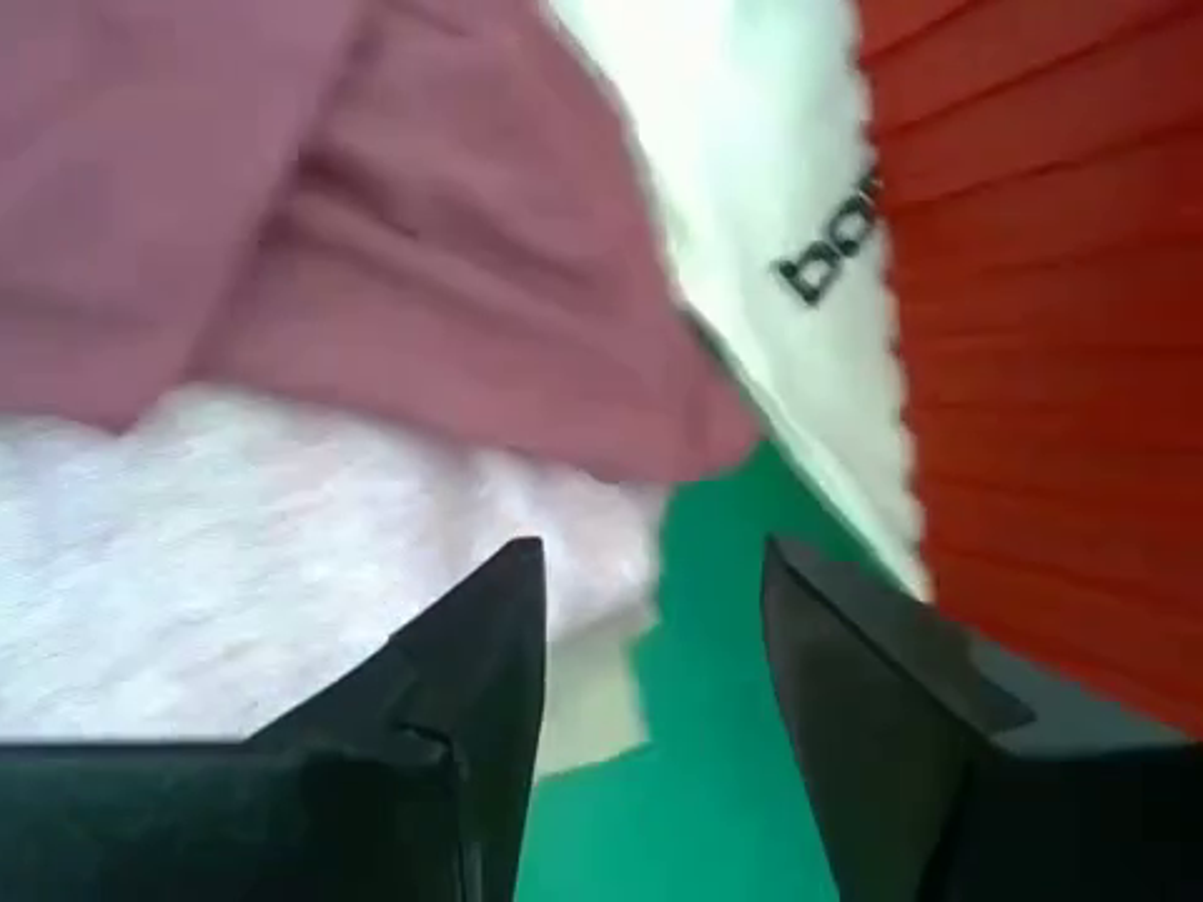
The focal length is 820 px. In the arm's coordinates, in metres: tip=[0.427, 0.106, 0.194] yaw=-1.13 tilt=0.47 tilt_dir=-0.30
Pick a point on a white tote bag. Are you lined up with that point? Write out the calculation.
White tote bag: at (780, 176)
Where the gripper would land: (481, 516)
Offset right in the picture ~ 0.147 m
Offset up in the picture ~ 0.130 m
Picture right, in the arm's axes = (cos(yaw), sin(yaw)) = (cos(-1.13), sin(-1.13)) = (0.427, -0.904)
Picture up, in the arm's axes = (-sin(yaw), cos(yaw)) = (0.904, 0.427)
Move = offset right * picture right + offset up * picture up = 0.147 * (0.427, -0.904) + 0.130 * (0.904, 0.427) = (0.180, -0.077) m
Target = tip + move = (0.427, 0.106) + (0.180, -0.077) = (0.607, 0.029) m
Length of the move = sqrt(0.180**2 + (-0.077)**2) = 0.196 m
Lined up (within 0.02 m)? 0.196 >= 0.02, so no
